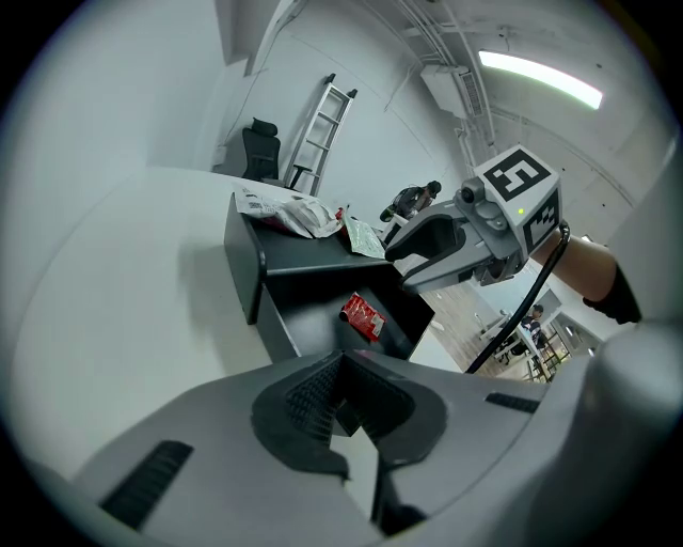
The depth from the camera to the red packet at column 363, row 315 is 229 mm.
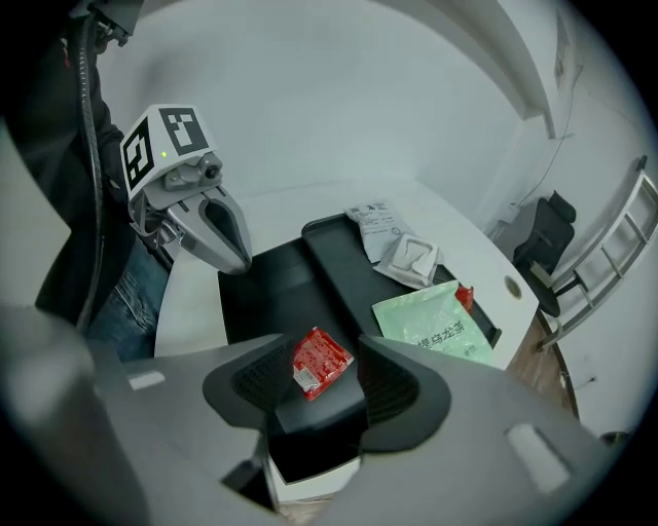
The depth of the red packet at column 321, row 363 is 158 mm.
